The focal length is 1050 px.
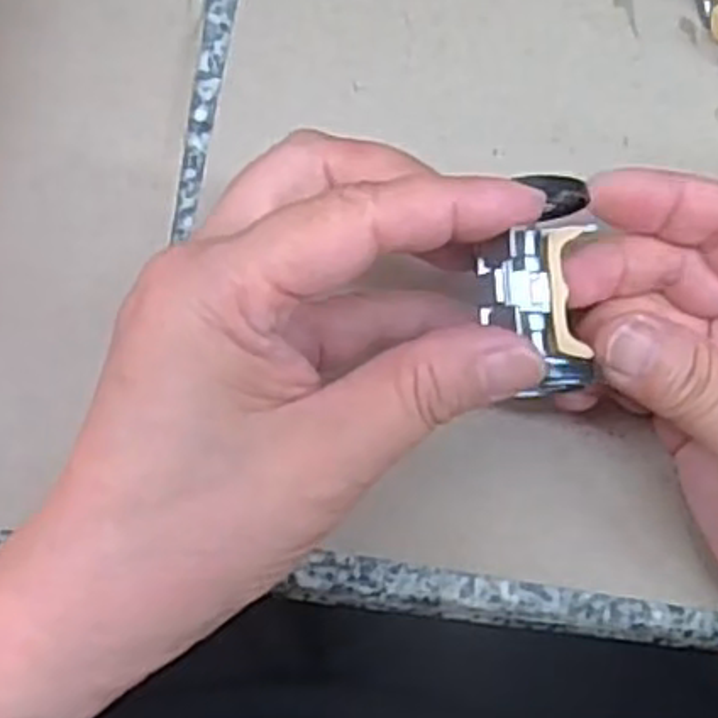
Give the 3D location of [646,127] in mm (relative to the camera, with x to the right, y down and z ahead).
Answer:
(87, -70, 313)

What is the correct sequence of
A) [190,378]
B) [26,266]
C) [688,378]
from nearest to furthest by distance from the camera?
[190,378] → [688,378] → [26,266]

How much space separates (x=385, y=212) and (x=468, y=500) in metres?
0.11

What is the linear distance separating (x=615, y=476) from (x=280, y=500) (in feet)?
0.41

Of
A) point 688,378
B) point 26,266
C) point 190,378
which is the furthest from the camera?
point 26,266

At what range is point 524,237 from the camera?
244 mm

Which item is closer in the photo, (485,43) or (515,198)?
(515,198)

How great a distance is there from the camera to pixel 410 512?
0.29 metres

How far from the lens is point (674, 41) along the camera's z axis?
31.7cm

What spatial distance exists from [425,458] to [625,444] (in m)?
0.06

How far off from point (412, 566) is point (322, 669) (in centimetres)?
13.4

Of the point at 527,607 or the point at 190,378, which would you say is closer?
the point at 190,378

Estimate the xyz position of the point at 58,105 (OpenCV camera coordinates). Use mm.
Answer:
(-83, -71, 301)

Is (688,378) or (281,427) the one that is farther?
(688,378)

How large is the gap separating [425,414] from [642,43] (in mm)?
161

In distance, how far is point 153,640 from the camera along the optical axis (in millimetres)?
216

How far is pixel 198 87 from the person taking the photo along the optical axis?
0.30 metres

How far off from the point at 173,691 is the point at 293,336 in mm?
196

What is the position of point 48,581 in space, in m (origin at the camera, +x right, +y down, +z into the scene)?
(-0.061, 0.044, 0.213)

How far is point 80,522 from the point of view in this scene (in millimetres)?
211

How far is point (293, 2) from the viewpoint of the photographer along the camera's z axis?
310 mm

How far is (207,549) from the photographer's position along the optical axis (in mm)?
208

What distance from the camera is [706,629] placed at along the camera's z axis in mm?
297
